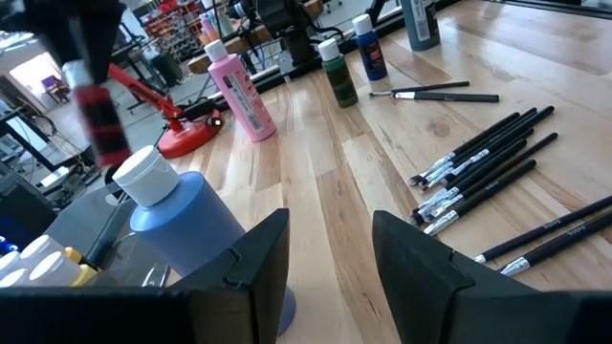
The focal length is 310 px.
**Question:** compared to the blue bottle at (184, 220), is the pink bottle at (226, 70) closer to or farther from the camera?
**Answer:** farther

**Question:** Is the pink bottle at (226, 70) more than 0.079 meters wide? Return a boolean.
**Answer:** false

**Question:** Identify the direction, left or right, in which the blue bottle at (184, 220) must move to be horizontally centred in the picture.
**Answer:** right

